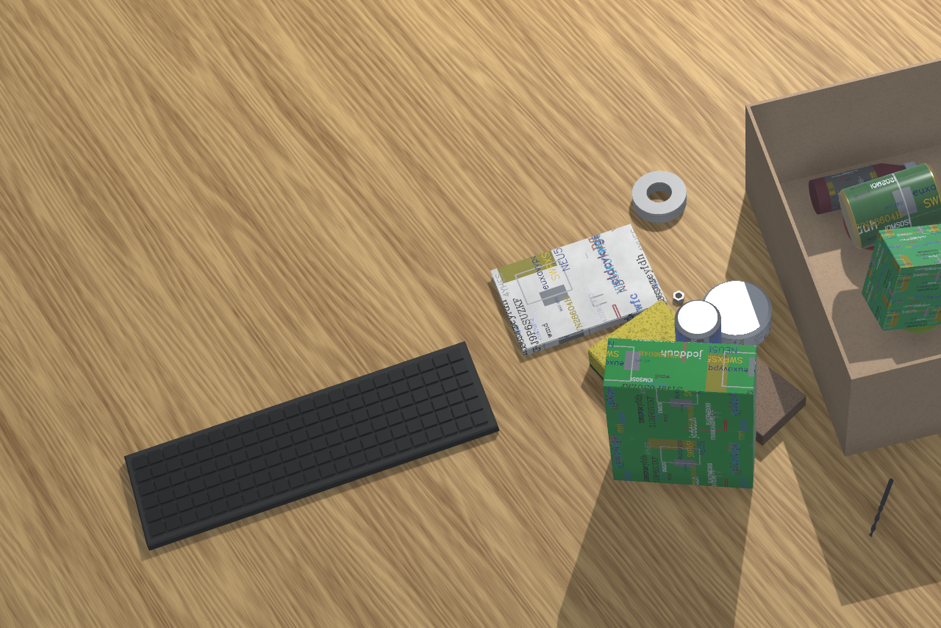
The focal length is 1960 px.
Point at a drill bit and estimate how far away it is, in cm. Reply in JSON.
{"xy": [881, 505], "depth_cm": 221.3}
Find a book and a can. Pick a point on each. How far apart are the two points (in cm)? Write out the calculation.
Book: pixel (577, 289), depth: about 241.3 cm
Can: pixel (891, 204), depth: about 227.2 cm
Offset in the image plane: about 36.9 cm
Depth offset = 241.3 - 227.2 = 14.1 cm
Distance = sqrt(offset in the image plane^2 + depth offset^2) = sqrt(36.9^2 + 14.1^2) = 39.5 cm
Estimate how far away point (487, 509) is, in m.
2.27
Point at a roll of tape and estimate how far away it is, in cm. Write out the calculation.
Location: (663, 208)
Edge pixels: (632, 196), (686, 196)
Apparent span = 686 - 632 = 54 px
Actual span: about 6.7 cm
Distance = focal length * actual span / apparent span = 1960 * 6.7 / 54 = 243.2 cm
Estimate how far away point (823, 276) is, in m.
2.39
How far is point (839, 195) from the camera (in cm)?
230.9
